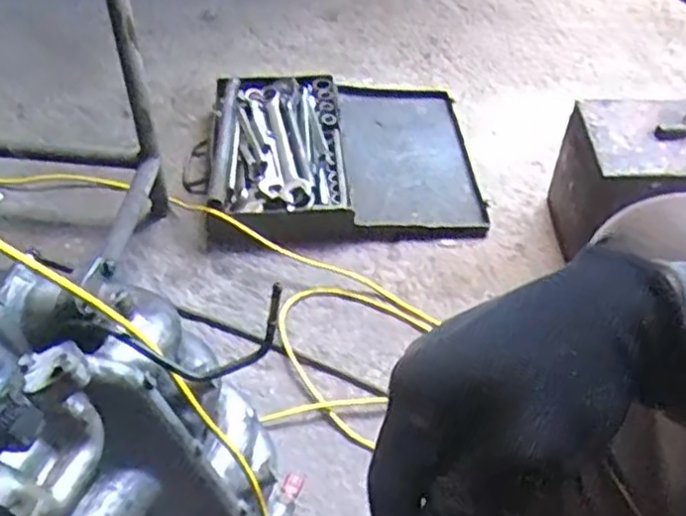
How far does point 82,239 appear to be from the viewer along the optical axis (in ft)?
3.34

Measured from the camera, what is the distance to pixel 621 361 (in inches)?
10.60

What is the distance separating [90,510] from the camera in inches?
17.89

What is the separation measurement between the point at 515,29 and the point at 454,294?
0.76m

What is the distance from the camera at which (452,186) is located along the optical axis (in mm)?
1121

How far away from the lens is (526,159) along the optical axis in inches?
46.69

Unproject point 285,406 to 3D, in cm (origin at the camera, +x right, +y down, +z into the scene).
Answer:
(-6.7, 17.4, 84.4)

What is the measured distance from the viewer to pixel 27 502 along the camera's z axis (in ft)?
1.22

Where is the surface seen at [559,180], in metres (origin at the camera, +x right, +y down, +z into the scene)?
(0.319, -0.115, 1.059)

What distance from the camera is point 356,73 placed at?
133.4cm

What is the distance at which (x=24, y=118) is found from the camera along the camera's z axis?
125.6 cm

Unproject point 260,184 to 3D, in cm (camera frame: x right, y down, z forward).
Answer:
(-11.9, -10.7, 103.6)

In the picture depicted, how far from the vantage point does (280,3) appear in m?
1.51

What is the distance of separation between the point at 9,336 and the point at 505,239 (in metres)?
0.70

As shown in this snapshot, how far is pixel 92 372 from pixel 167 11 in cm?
115.5

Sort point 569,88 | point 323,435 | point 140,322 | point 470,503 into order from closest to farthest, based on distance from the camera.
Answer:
point 470,503 < point 140,322 < point 323,435 < point 569,88

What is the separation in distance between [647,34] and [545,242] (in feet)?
2.16

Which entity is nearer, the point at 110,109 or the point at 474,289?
the point at 474,289

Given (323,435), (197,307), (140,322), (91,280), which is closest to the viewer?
(140,322)

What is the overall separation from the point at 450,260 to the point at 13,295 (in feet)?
2.04

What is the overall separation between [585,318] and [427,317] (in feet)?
2.21

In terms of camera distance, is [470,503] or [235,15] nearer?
[470,503]

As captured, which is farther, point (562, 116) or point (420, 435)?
point (562, 116)
